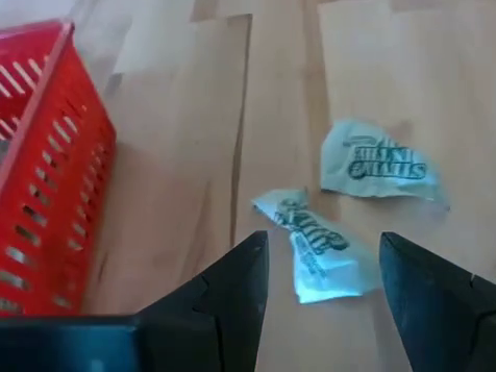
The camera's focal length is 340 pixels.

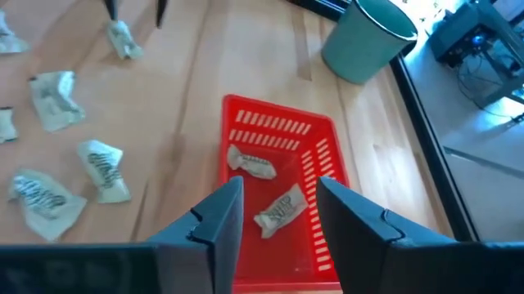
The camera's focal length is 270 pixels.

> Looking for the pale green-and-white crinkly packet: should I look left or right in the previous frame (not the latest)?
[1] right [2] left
[1]
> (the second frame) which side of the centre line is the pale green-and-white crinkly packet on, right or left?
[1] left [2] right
[1]
